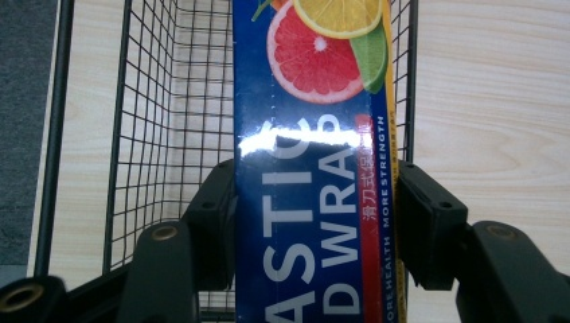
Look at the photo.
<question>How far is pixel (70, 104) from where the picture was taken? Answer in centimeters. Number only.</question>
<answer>21</answer>
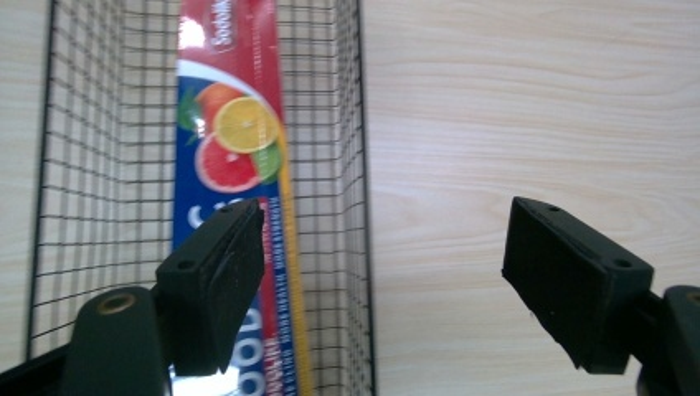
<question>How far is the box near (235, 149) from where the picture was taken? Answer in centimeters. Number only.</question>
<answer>16</answer>
